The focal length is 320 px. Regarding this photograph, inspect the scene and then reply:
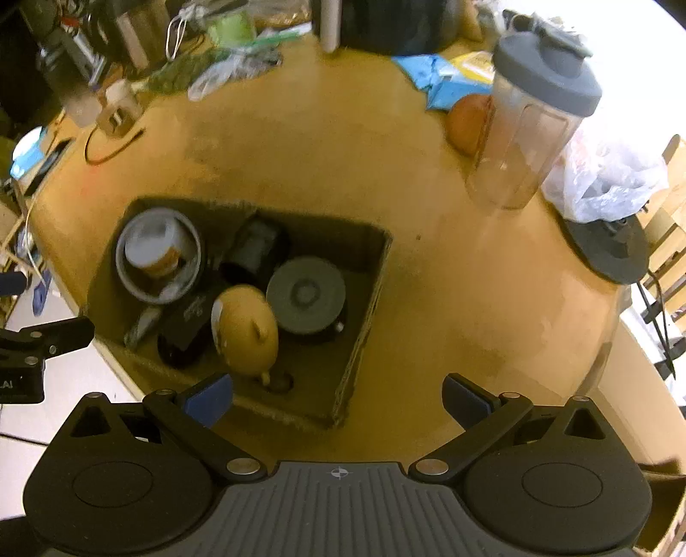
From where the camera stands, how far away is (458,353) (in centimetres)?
25.0

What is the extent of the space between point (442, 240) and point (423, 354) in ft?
0.36

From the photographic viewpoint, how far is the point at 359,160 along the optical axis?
0.33 metres

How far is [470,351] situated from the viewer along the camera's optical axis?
0.25 m

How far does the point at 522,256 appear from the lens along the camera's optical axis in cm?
27.8

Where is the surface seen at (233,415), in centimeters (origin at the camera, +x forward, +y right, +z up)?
(24.2, -8.7, -9.6)

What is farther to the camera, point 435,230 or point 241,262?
point 435,230

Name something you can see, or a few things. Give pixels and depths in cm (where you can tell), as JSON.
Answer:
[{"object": "grey round lid", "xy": [307, 294], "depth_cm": 22.8}, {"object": "yellow toy", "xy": [247, 330], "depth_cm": 19.6}, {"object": "cardboard box", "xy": [365, 300]}]

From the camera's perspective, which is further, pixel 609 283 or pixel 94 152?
pixel 94 152

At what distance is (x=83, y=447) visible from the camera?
0.161ft

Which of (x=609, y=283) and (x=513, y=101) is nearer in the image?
(x=513, y=101)

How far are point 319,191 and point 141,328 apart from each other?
22.1cm

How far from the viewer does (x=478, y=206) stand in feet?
0.99

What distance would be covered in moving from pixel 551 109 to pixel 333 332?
232 millimetres

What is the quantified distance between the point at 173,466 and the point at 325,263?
0.636 feet

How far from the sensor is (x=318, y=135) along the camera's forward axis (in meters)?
0.35

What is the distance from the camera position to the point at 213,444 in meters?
0.06

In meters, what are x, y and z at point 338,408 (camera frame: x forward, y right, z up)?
(0.171, 0.000, -0.061)
